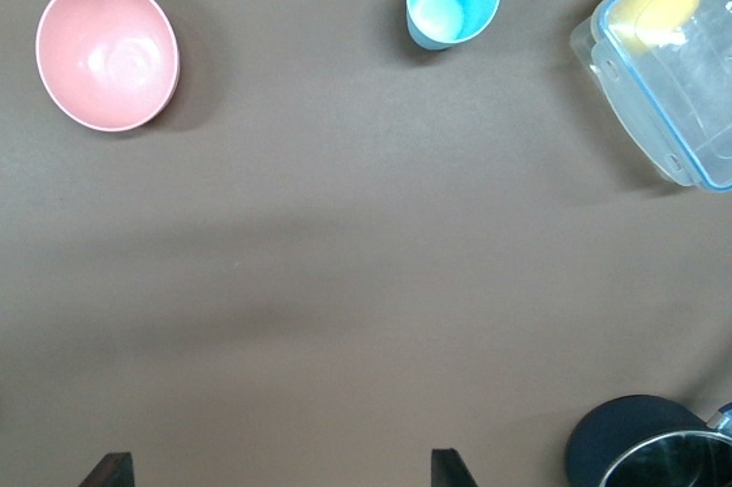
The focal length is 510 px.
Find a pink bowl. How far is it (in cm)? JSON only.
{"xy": [107, 54], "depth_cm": 50.1}
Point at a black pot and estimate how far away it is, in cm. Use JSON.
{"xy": [647, 474], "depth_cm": 53.7}
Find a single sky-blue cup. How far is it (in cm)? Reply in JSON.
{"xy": [452, 0], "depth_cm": 47.7}
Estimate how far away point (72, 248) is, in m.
0.56
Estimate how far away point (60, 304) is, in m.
0.57
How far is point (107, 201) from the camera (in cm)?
54.2
